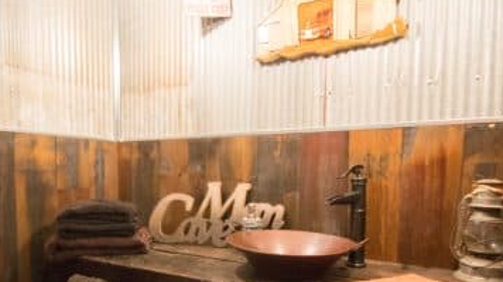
The folded brown towel seen at (96, 246) or the vintage kerosene lantern, farther from camera? Answer in JSON.
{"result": "folded brown towel"}

